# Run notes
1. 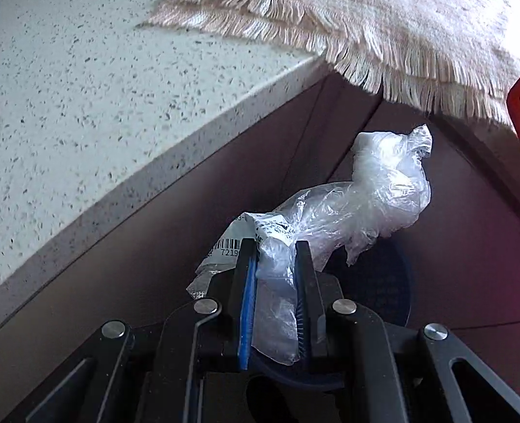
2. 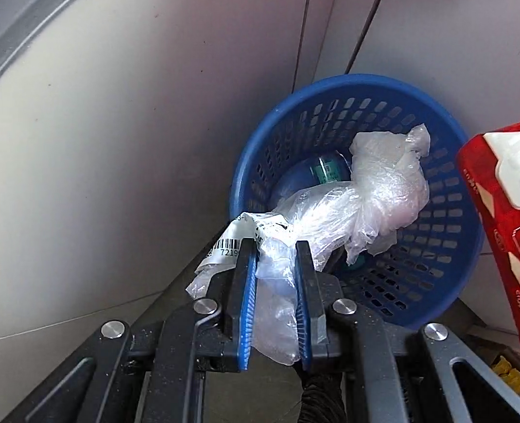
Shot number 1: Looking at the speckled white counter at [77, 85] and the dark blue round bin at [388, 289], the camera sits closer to the speckled white counter.
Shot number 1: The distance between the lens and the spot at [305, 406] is 75.9 centimetres.
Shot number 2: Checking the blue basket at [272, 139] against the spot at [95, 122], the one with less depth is the spot at [95, 122].
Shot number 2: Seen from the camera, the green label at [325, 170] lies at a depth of 44.0 centimetres.
